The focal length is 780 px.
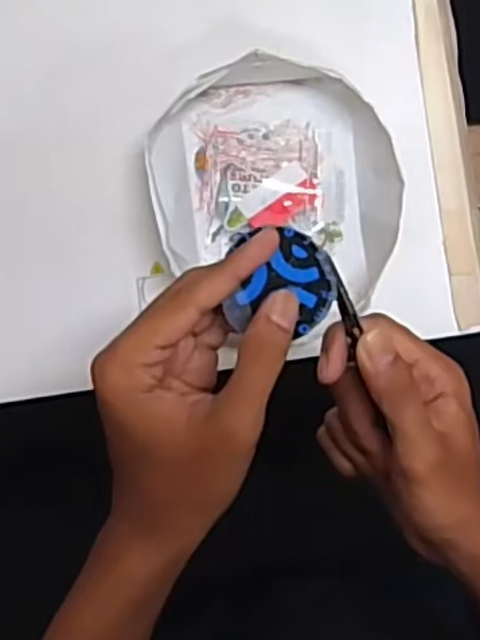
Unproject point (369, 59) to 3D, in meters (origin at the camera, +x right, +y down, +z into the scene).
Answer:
(0.095, -0.192, 0.558)

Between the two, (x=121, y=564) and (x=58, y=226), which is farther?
(x=58, y=226)

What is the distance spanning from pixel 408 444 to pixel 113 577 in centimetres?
14.4

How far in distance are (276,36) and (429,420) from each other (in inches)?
12.70

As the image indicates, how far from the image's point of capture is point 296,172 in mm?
552

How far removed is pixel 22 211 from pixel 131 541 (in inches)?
11.63

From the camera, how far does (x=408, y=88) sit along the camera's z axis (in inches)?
22.06

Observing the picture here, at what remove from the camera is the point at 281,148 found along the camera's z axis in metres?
0.56

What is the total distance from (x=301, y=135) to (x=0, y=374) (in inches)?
10.63

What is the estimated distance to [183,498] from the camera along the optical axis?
0.36 meters

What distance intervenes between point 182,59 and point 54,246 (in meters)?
0.17

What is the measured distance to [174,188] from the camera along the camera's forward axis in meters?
0.53

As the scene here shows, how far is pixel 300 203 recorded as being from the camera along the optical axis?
0.55 metres

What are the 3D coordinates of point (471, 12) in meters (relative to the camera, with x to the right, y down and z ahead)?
(0.225, -0.299, 0.718)

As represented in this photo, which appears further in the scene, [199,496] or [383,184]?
[383,184]

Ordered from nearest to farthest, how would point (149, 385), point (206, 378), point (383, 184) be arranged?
point (149, 385), point (206, 378), point (383, 184)

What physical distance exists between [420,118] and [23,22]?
0.30 metres

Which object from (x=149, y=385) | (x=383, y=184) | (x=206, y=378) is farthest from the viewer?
(x=383, y=184)

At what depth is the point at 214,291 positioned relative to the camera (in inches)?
13.91

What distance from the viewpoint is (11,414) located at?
2.172ft

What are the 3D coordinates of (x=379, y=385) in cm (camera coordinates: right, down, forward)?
(6.5, 3.0, 36.7)

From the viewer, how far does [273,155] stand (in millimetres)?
557
